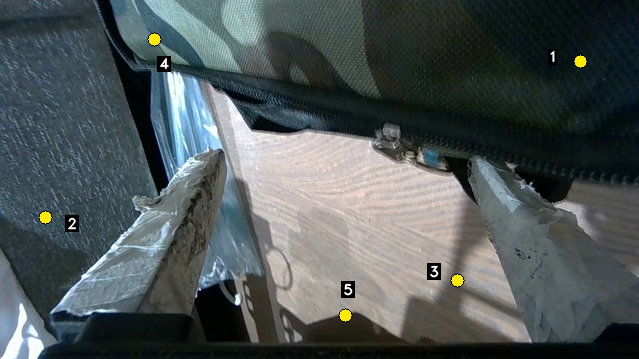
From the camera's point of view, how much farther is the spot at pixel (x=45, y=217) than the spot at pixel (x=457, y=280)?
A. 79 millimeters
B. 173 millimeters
B.
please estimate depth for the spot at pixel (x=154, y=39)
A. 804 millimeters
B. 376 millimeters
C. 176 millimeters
C.
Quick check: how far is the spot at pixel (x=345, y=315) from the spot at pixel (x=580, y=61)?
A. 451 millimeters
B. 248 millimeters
A.
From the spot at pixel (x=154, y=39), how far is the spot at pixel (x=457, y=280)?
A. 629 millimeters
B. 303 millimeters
B.
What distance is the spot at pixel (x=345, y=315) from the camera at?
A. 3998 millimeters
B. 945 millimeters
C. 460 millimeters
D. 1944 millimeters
C.
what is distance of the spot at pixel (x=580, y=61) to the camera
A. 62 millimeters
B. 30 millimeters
A.
